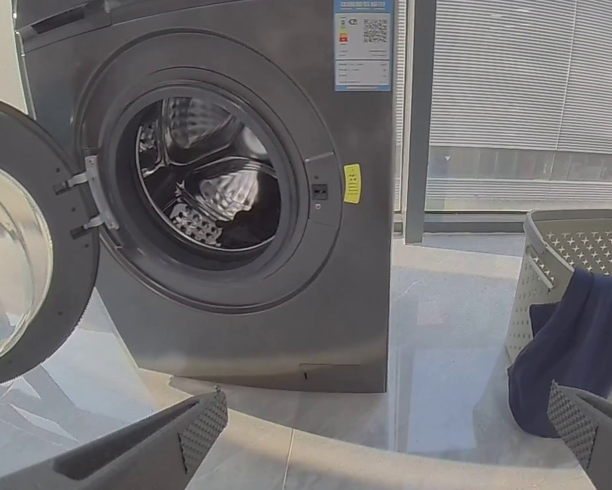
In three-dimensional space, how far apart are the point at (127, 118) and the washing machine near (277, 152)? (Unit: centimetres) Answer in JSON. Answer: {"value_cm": 23.5}
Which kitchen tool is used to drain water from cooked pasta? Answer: A colander
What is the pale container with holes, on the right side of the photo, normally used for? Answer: It is normally used to hold or carry laundry.
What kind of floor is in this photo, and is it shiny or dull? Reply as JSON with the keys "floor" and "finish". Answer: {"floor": "tile", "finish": "shiny"}
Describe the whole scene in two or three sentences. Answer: A dark grey front-loading washing machine stands with its round door wide open and its metal drum showing. To the right, a dark blue cloth hangs over the side of a pale basket with holes in it. Two gripper jaws reach in from the bottom of the view, and there are windows with blinds behind.
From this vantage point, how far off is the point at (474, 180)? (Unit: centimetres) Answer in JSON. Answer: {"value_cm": 119.1}
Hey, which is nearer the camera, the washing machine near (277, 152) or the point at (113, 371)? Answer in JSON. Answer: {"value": "washing machine near (277, 152)"}
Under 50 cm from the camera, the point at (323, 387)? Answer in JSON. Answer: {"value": false}
